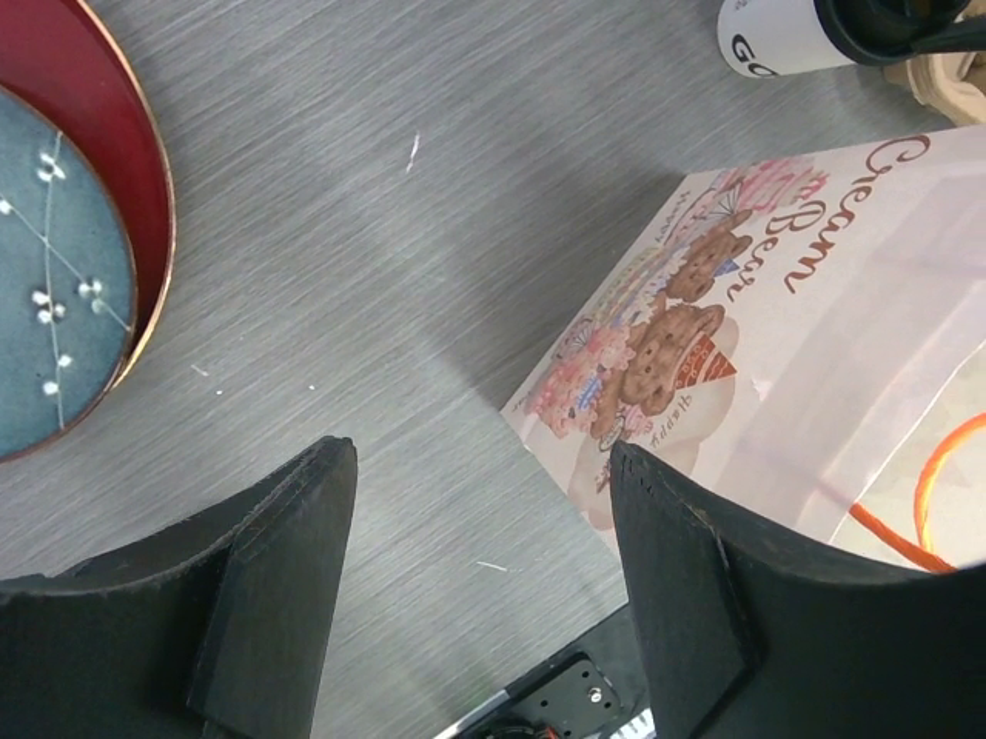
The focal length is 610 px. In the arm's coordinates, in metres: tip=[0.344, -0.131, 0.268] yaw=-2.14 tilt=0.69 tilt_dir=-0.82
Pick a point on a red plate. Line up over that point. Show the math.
Red plate: pixel (63, 62)
Going straight down, the gripper lands at: (402, 320)
Offset right in the picture ~ -0.173 m
Offset up in the picture ~ 0.141 m
Picture right, in the arm's axes = (cos(yaw), sin(yaw)) = (cos(-2.14), sin(-2.14)) = (-0.539, -0.842)
Picture up, in the arm's axes = (-sin(yaw), cos(yaw)) = (0.842, -0.539)
Move = offset right * picture right + offset up * picture up = -0.173 * (-0.539, -0.842) + 0.141 * (0.842, -0.539) = (0.212, 0.070) m
Target = tip + move = (0.344, -0.131) + (0.212, 0.070) = (0.556, -0.061) m
Distance to move = sqrt(0.212**2 + 0.070**2) = 0.223 m
Lined up before moving (within 0.02 m)? 0.223 >= 0.02, so no
